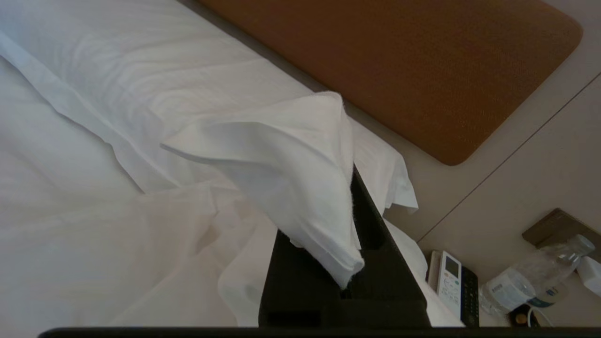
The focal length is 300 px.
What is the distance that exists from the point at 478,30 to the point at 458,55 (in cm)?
4.3

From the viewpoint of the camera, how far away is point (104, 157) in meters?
0.449

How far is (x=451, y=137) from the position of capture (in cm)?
56.6

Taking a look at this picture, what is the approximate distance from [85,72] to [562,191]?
0.827 meters

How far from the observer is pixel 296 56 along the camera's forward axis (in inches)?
24.47

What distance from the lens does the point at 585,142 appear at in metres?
0.504

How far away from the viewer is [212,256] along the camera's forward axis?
38.2cm

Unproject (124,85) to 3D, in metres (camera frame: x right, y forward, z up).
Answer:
(-0.265, 0.457, 0.129)

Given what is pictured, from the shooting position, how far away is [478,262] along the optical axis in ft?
2.244

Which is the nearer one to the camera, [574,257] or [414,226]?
[574,257]

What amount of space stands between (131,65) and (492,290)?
2.649ft

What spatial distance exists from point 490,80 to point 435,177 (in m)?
0.215

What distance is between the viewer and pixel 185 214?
40.2 centimetres

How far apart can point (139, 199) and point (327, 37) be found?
430 millimetres

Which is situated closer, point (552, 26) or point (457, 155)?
point (552, 26)

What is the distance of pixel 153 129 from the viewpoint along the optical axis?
1.417 ft

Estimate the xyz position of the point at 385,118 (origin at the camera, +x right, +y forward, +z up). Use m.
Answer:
(0.167, 0.601, 0.103)

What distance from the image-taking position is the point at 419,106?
56.4 cm

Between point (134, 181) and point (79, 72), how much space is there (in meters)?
0.188

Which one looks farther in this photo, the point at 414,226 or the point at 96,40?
the point at 414,226

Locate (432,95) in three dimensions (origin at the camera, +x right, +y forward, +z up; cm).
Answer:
(23.6, 54.5, 13.6)
